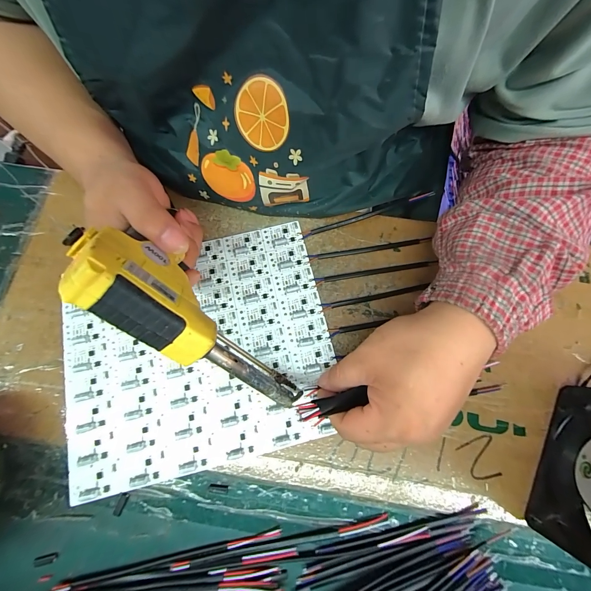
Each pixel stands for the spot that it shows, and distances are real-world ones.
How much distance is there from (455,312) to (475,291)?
2.0cm

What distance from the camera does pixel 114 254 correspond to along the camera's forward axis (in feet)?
0.492

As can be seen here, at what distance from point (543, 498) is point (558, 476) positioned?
0.071 ft

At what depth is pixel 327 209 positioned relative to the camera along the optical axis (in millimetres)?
271

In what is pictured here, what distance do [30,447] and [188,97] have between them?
12.60 inches

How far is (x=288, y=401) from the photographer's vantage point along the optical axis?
0.218 m

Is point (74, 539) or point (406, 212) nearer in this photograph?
point (74, 539)

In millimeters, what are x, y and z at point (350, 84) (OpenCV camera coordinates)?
(33, -125, 165)

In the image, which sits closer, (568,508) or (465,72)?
(465,72)

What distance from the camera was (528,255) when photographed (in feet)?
0.595

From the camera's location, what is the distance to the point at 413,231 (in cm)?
28.7

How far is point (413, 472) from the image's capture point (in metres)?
0.234

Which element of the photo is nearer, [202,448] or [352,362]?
[352,362]

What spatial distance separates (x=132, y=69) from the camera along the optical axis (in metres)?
0.189

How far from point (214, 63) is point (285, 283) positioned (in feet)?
0.571

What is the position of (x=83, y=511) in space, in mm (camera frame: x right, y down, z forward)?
(-175, 178, 229)

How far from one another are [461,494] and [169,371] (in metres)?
0.270

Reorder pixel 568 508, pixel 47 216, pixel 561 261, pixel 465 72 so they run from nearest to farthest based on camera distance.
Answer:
1. pixel 465 72
2. pixel 561 261
3. pixel 568 508
4. pixel 47 216

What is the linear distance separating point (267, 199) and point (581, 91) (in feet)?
0.763

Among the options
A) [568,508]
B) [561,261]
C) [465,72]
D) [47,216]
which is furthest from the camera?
[47,216]

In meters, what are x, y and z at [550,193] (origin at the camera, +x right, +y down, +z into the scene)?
(0.183, -0.073, 0.199)

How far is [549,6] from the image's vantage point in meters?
0.153

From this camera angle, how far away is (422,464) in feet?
0.775
